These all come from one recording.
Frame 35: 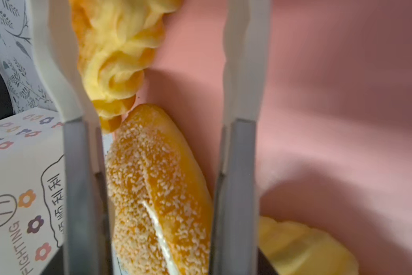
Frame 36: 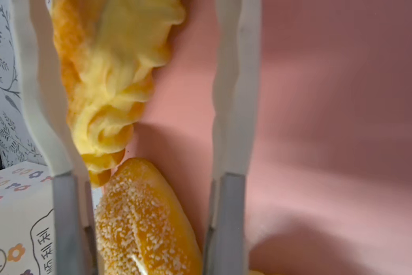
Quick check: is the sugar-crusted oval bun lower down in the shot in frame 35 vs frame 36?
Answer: no
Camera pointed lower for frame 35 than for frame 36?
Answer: yes
